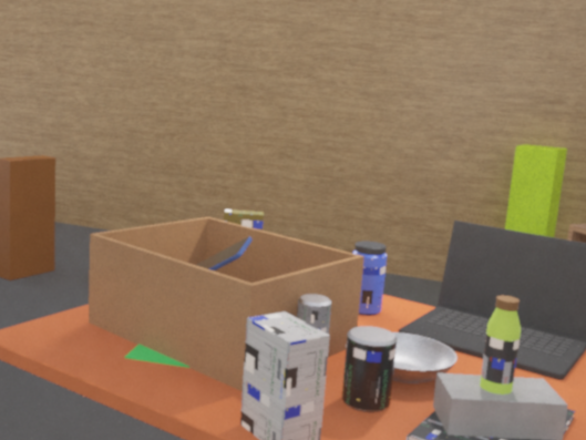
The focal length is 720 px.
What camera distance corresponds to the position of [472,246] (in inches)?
60.49

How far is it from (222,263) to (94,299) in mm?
275

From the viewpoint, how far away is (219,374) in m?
1.125

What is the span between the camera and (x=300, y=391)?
0.913 meters

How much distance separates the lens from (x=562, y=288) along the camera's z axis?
143.5cm

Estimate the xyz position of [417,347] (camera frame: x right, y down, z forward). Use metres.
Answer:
(0.219, 0.225, 1.271)

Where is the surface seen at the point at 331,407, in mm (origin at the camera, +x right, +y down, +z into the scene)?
(58, 278, 1068)

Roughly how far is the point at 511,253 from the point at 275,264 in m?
0.494

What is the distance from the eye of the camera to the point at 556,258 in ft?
4.743

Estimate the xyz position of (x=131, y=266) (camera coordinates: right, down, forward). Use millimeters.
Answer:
(-280, 81, 1237)

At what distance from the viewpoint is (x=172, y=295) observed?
1.177 metres

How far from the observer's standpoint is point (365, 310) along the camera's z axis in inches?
58.73

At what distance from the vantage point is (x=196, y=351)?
115.4 centimetres

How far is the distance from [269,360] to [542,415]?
0.386 meters

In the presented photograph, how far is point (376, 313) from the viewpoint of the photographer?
1.500m

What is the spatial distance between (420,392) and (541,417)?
0.207 metres
